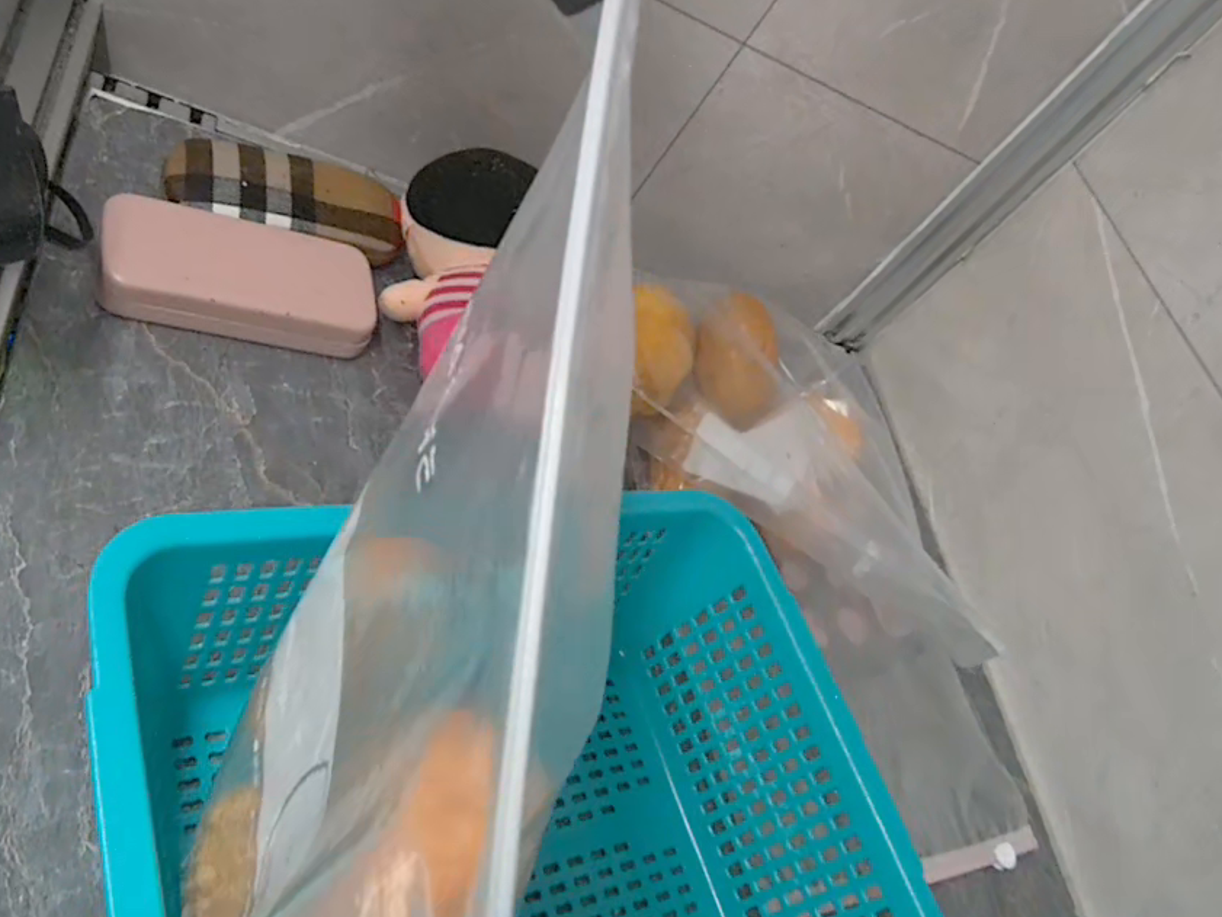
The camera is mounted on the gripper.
> For the plaid case seen at (247, 182) to come late in a sideways sweep across the picture, which side should the sweep start on, right or left? Return JSON.
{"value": "right"}
> If I poke the plaid case seen at (247, 182) on its right side, will it slide toward the centre of the photo? Return JSON.
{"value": "no"}
